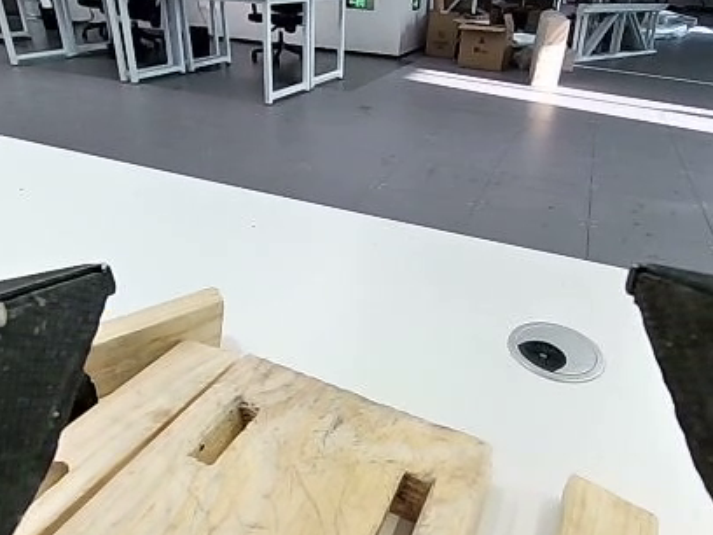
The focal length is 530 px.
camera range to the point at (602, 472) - 25.6 centimeters.
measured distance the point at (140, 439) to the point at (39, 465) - 18.5 centimeters.
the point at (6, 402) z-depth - 7.0 centimeters.
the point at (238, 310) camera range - 36.8 centimeters.
